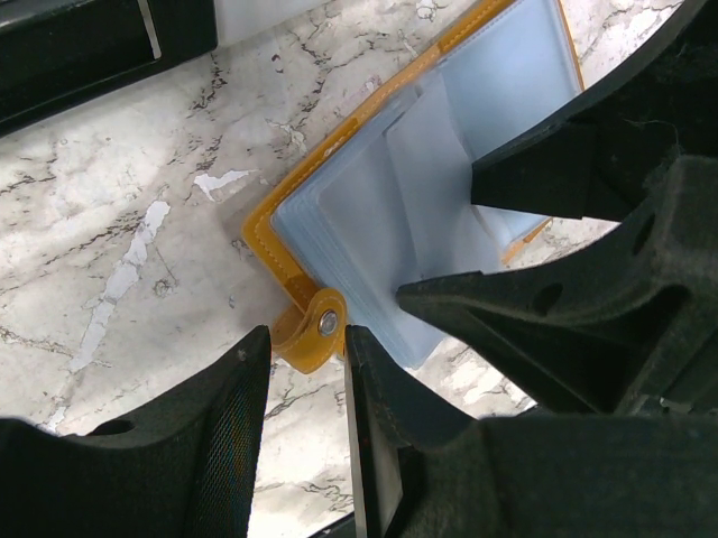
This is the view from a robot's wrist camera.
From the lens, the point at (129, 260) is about 15.2 cm away.
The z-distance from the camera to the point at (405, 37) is 17.7 cm.
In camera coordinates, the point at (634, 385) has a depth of 11.7 cm.
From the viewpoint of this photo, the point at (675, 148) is 14.7 cm away.
